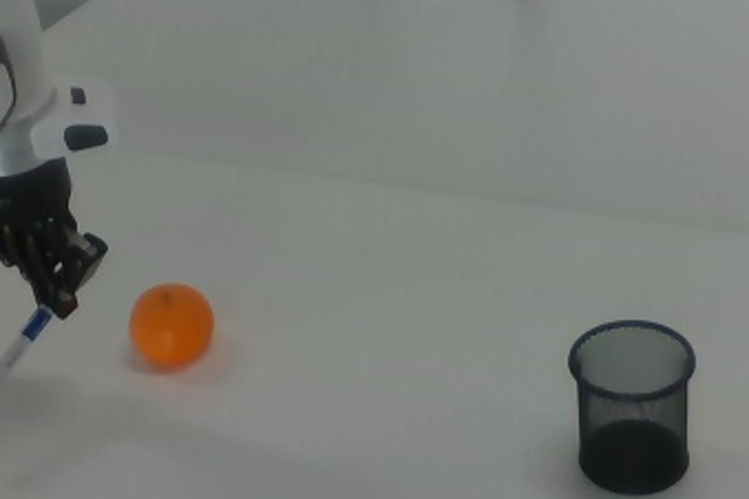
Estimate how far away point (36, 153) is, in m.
1.008
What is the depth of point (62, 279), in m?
1.115
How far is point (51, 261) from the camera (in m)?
1.104
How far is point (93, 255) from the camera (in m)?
1.076
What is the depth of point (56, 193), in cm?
105.1
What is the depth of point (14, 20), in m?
0.939
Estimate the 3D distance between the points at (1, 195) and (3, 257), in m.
0.118
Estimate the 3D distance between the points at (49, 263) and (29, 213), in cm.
6.9
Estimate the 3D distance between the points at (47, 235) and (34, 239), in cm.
1.1
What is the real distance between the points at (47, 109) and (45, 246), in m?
0.136
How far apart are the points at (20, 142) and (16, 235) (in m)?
0.127
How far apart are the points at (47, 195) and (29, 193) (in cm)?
1.6
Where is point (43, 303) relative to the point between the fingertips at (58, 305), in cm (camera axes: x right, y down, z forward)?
-1.2, -0.2, -0.5
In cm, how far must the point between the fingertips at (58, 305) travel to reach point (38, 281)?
3.2
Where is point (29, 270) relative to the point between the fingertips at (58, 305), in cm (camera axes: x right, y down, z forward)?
-1.7, -3.1, -3.4
